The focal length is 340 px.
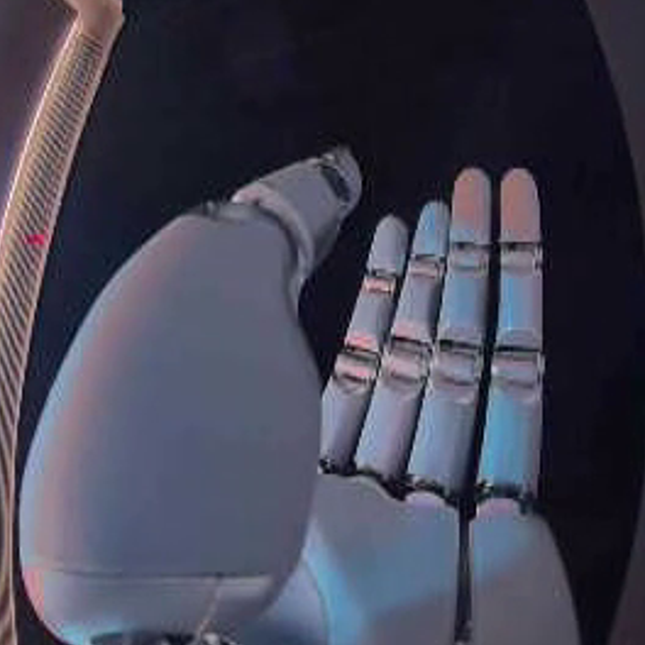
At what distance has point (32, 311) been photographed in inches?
44.66

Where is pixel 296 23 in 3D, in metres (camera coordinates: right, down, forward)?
(-0.055, -0.656, 0.758)

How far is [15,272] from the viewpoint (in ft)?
3.42

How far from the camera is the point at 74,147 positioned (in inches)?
45.47

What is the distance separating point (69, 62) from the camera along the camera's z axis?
1039 mm

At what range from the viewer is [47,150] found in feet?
3.48

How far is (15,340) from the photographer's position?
1.08m

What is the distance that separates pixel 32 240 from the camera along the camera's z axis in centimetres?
108.5

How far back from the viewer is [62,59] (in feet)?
3.34

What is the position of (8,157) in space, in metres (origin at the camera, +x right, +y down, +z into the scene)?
(-1.339, -0.542, 0.932)

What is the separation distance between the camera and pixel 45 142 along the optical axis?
1.04 meters

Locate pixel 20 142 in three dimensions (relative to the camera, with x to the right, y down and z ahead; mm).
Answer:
(-1312, -607, 968)
